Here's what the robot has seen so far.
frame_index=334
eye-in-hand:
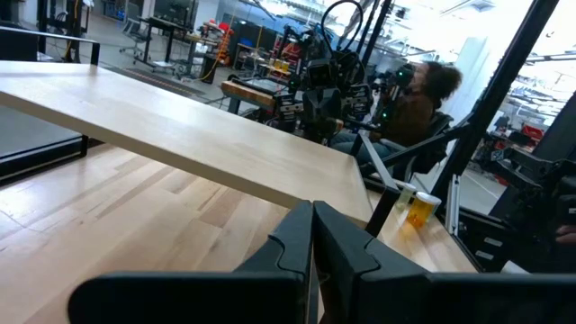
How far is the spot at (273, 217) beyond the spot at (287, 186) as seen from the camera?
9.7 inches.
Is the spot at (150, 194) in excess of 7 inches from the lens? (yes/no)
Yes.
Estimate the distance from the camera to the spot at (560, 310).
1.4 inches.
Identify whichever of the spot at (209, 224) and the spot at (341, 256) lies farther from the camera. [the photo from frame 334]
The spot at (209, 224).
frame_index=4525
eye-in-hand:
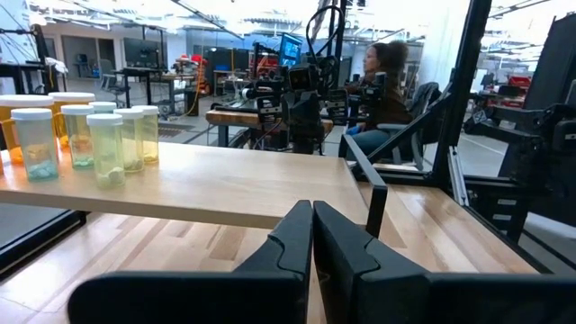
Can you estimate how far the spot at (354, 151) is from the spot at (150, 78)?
210.7 inches.
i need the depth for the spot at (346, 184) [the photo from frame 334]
11.6 inches.
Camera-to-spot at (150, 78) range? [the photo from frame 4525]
191.9 inches.
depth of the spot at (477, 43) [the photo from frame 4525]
25.4 inches.
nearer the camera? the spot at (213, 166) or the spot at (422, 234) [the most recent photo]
The spot at (213, 166).
